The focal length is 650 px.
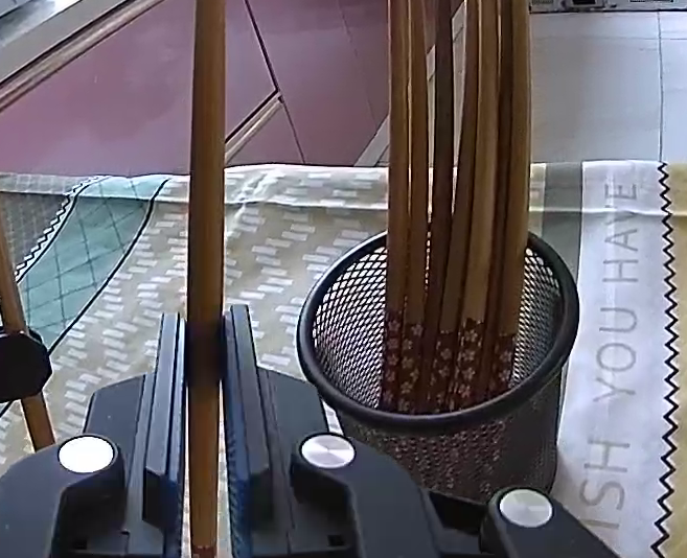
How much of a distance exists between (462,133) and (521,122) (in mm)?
22

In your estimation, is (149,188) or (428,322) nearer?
(428,322)

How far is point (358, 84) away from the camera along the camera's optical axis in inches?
63.59

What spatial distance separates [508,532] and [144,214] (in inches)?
16.54

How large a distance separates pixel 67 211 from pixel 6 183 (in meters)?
0.12

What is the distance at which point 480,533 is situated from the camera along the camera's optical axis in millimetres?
78

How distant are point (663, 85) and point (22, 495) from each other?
2033 millimetres

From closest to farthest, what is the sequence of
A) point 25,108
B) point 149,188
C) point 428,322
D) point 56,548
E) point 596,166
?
point 56,548 → point 428,322 → point 596,166 → point 149,188 → point 25,108

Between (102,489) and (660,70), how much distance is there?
2.11 meters

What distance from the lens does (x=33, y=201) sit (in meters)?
0.51

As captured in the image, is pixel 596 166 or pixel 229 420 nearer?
pixel 229 420

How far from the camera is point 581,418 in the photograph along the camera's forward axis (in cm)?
26.3

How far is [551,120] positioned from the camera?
1747mm

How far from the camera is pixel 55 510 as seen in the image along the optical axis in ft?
0.22

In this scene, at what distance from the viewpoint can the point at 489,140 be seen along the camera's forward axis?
0.680 feet

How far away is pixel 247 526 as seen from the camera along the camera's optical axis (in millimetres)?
76

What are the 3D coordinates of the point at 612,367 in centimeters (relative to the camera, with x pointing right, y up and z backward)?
(12.5, -4.4, -27.7)

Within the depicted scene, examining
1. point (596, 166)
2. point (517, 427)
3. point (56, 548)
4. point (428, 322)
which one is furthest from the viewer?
point (596, 166)

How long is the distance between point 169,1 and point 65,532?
1.06 meters

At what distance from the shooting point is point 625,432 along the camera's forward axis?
252mm

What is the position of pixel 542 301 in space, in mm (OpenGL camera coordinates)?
(67, -9, -211)

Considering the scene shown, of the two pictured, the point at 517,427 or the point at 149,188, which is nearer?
the point at 517,427

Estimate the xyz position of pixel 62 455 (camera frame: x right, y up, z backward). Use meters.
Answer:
(-0.036, -0.024, -0.077)
